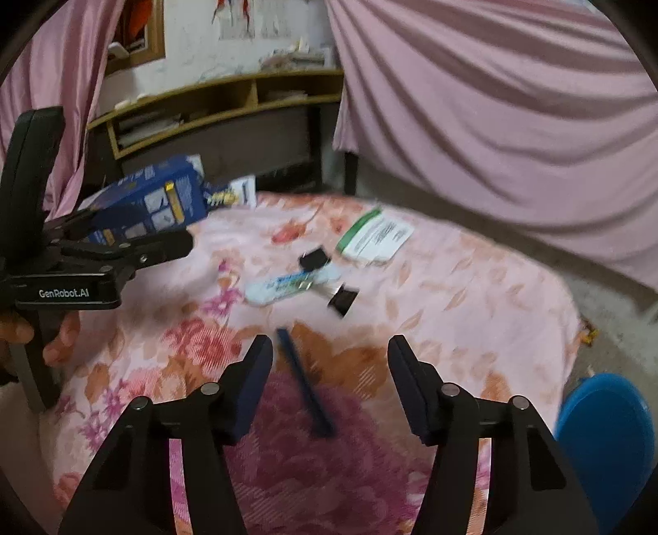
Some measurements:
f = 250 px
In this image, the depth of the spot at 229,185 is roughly 0.315 metres.
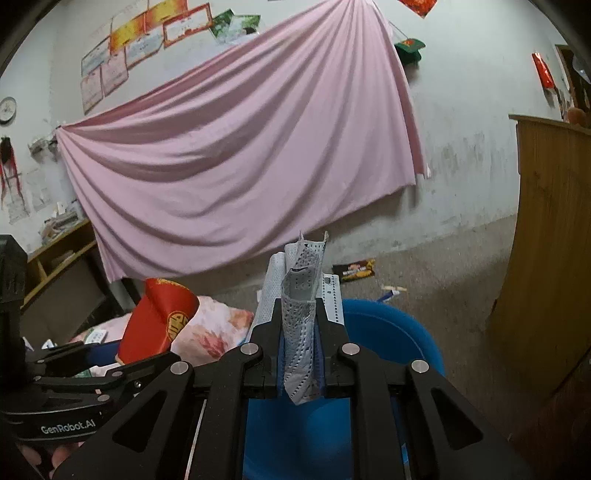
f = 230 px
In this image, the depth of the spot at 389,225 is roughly 1.140 metres.
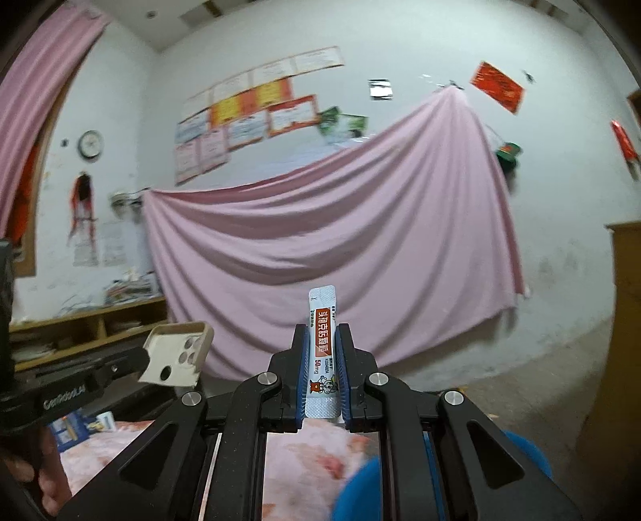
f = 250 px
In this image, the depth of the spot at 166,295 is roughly 1.145 metres.
